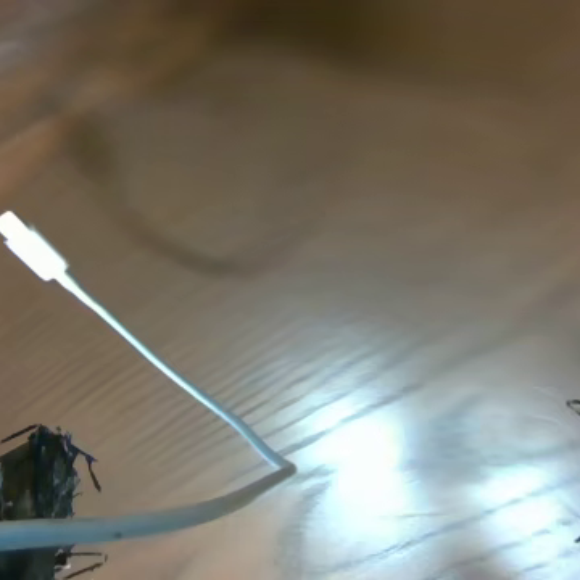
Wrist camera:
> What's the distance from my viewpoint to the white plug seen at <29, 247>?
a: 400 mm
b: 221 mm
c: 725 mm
b
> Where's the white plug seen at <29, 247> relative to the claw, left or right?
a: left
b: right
a
